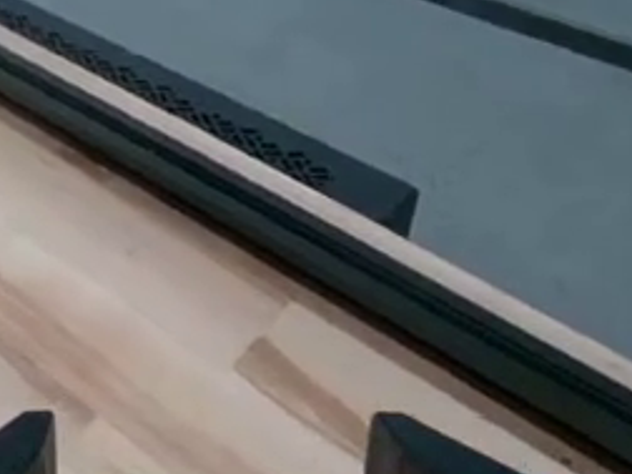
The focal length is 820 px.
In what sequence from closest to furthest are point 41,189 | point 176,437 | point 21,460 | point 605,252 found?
point 21,460 → point 176,437 → point 41,189 → point 605,252

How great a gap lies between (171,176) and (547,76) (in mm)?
1409

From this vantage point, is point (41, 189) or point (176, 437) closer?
point (176, 437)

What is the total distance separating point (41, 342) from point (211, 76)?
4.559 feet

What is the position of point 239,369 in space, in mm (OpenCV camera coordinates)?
(-30, 51, 313)

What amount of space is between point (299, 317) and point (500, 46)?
4.859 ft

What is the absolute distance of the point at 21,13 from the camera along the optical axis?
2.961ft

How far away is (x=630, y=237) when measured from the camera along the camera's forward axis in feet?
4.638

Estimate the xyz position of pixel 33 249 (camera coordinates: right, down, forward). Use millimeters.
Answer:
(-123, 5, 344)

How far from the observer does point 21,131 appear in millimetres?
390

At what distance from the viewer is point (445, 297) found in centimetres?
31.8

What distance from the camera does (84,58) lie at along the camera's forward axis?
0.854 metres

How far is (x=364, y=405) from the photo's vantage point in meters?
0.307

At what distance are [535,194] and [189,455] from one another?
1248 mm

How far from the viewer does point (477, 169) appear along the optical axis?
1.500 m

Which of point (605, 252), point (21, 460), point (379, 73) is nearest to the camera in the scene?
point (21, 460)

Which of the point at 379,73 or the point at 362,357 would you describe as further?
the point at 379,73

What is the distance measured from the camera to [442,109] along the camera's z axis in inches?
62.87

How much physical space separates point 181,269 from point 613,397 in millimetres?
166

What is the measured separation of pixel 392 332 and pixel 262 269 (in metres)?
0.059

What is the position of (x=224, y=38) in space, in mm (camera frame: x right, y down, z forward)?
(-195, -408, 1726)

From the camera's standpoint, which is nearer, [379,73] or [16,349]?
[16,349]

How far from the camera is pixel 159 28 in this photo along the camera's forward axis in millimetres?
1746
